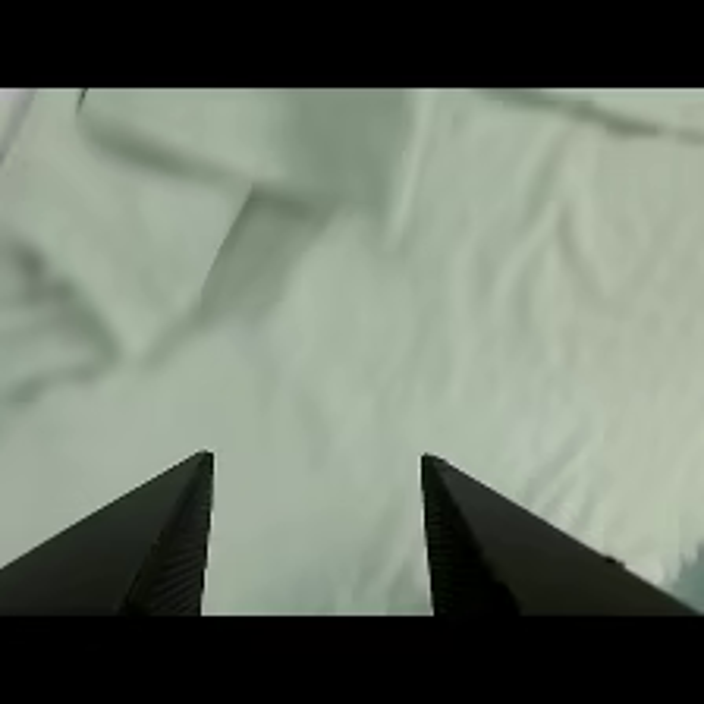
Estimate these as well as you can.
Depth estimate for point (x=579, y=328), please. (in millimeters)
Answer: Looks like 416 millimeters.
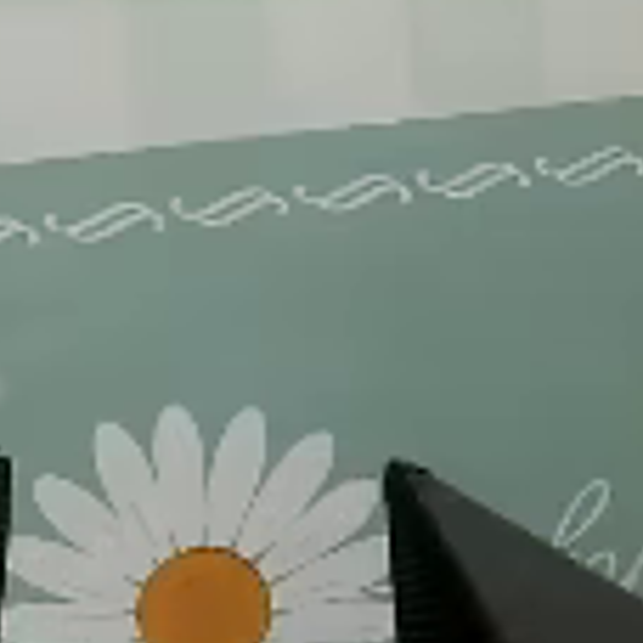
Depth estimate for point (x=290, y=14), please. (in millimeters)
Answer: Looks like 366 millimeters.
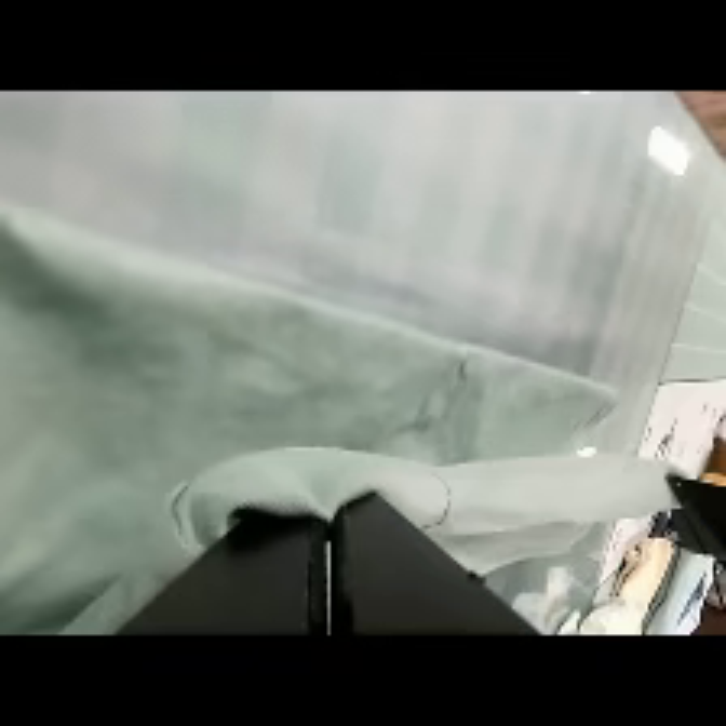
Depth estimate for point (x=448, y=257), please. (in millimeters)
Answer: Looks like 401 millimeters.
